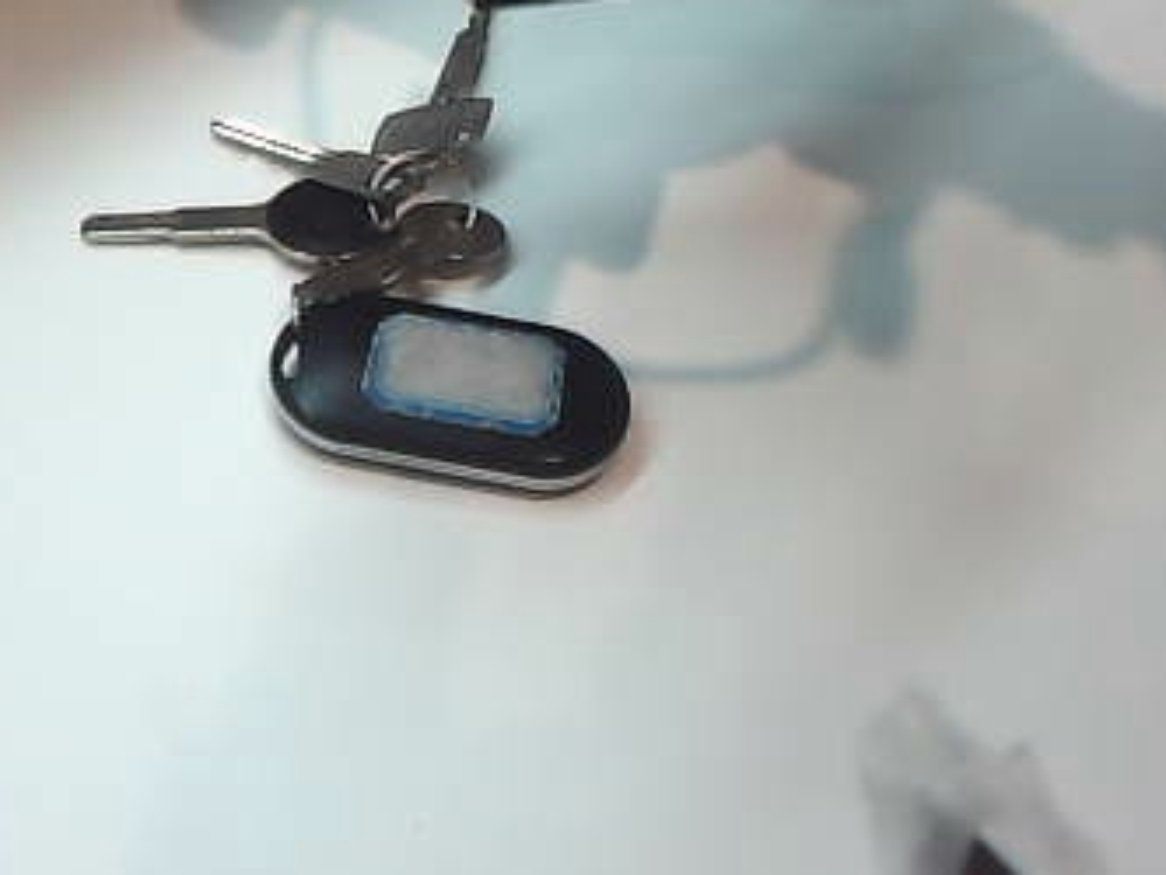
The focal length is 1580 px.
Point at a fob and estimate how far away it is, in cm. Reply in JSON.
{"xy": [400, 383], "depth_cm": 29.9}
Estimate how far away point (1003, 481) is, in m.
0.311
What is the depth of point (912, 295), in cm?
34.1
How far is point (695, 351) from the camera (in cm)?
32.7
